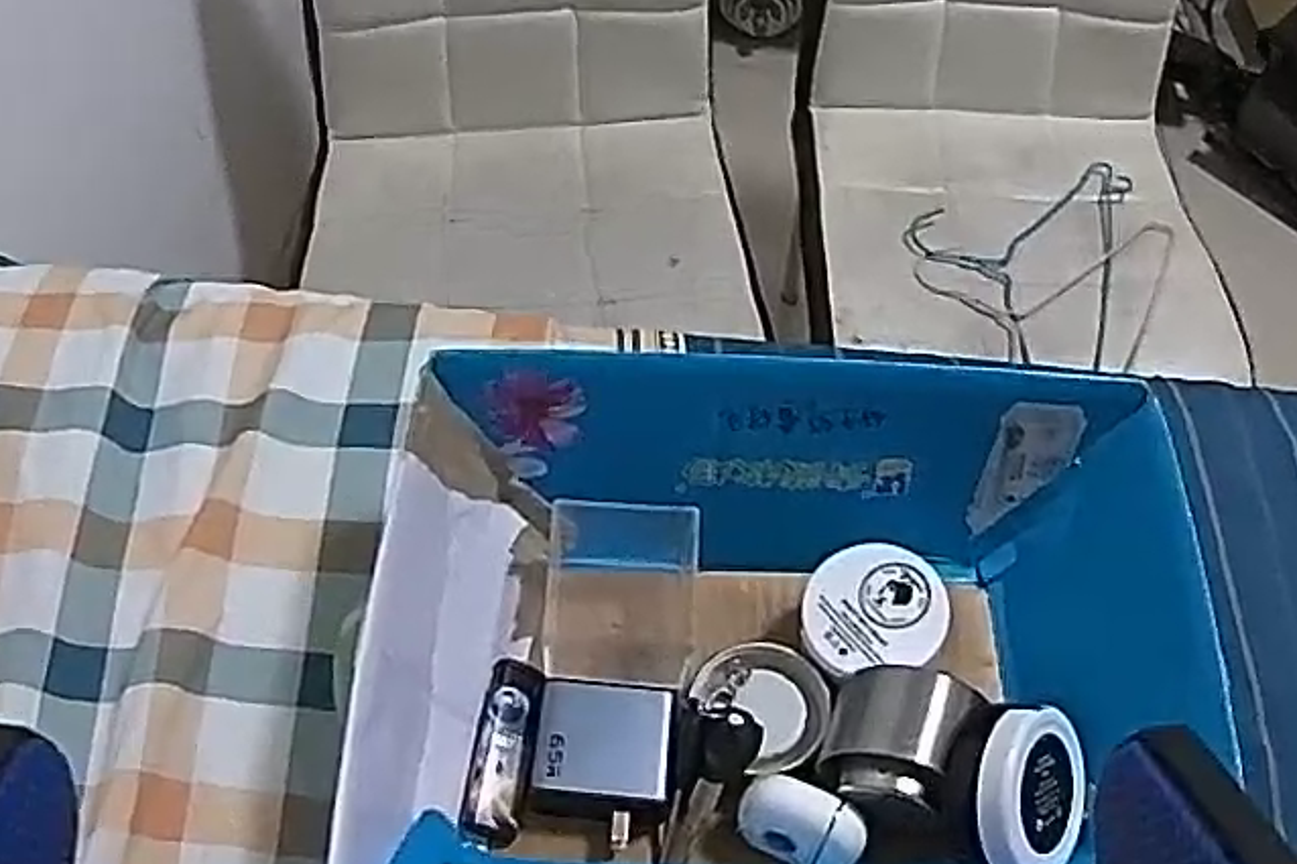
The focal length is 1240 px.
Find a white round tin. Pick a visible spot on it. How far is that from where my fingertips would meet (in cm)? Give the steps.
Where the fingertips would meet: pixel (576, 689), depth ≈ 13.1 cm
White round tin: pixel (877, 602), depth ≈ 53.2 cm
Forward = object depth - fingertip depth = 53.2 - 13.1 = 40.1 cm
Right of the fingertips ≈ 13.2 cm
Down from the fingertips ≈ 7.0 cm
Distance = sqrt(forward^2 + right^2 + down^2) = sqrt(40.1^2 + 13.2^2 + 7.0^2) = 42.8 cm
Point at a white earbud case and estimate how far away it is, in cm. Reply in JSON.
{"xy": [799, 828], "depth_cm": 47.4}
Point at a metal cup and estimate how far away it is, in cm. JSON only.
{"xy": [883, 724], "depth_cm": 47.5}
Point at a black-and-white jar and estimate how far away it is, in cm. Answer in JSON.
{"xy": [1025, 789], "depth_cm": 44.2}
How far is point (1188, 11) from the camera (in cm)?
203.1
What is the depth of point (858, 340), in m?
1.06
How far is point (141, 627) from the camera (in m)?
0.57
